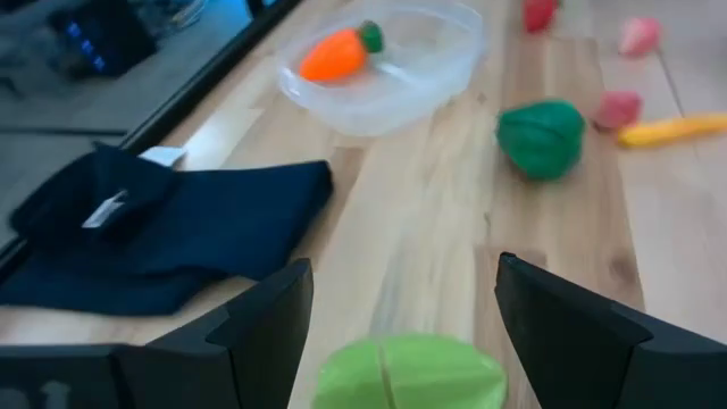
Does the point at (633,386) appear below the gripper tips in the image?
Yes.

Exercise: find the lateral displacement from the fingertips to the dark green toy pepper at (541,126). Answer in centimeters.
9.3 centimeters to the right.

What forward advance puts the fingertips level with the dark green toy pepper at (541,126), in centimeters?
12.6 centimeters.

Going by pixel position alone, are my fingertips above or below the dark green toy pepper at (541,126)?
Below.

